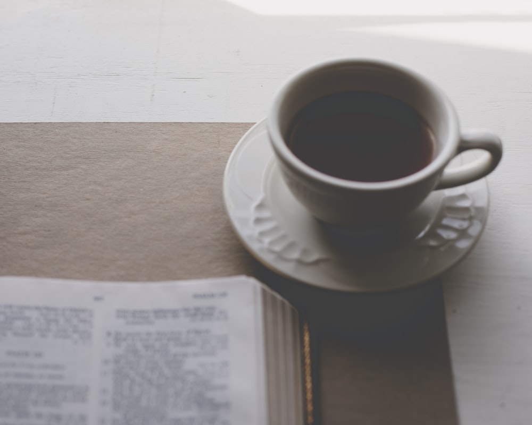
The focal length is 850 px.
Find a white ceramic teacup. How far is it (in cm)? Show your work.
Position in the image: (380, 193)
Edge pixels: (268, 129), (498, 161)
Apparent size = sqrt((498 - 268)^2 + (161 - 129)^2) = 232 px
Physical size: about 11.8 cm
Depth = focal length * physical size / apparent size = 850 * 11.8 / 232 = 43.2 cm
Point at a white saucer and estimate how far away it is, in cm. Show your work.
Position in the image: (340, 247)
Edge pixels: (225, 207), (468, 252)
Apparent size = sqrt((468 - 225)^2 + (252 - 207)^2) = 247 px
Physical size: about 13.3 cm
Depth = focal length * physical size / apparent size = 850 * 13.3 / 247 = 45.8 cm
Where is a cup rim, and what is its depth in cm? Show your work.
Position in the image: (354, 184)
Edge pixels: (266, 120), (458, 137)
Apparent size = sqrt((458 - 266)^2 + (137 - 120)^2) = 193 px
Physical size: about 9.5 cm
Depth = focal length * physical size / apparent size = 850 * 9.5 / 193 = 41.8 cm
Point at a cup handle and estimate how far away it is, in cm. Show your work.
Position in the image: (475, 164)
Edge pixels: (437, 189), (496, 136)
Apparent size = sqrt((496 - 437)^2 + (189 - 136)^2) = 79 px
Physical size: about 4.1 cm
Depth = focal length * physical size / apparent size = 850 * 4.1 / 79 = 44.1 cm
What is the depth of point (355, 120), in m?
0.465
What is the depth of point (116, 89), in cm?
56.1
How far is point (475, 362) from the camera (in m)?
0.457
